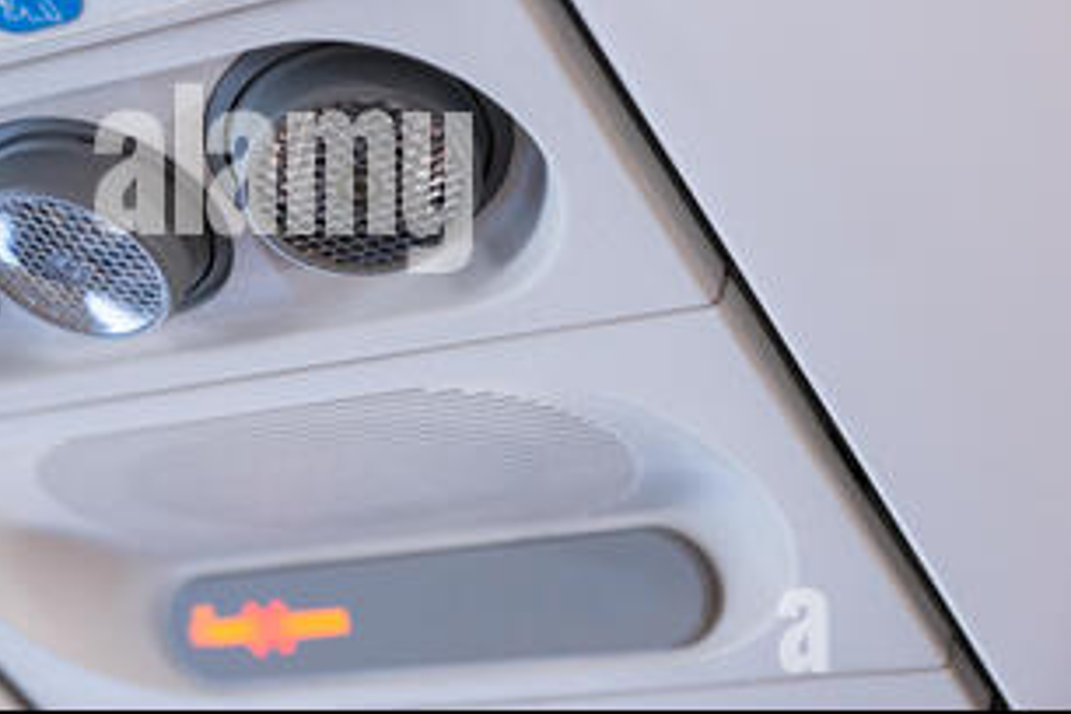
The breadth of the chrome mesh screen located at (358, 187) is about 47 millimetres.
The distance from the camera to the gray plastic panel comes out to 661 millimetres.
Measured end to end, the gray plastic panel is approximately 132 millimetres.
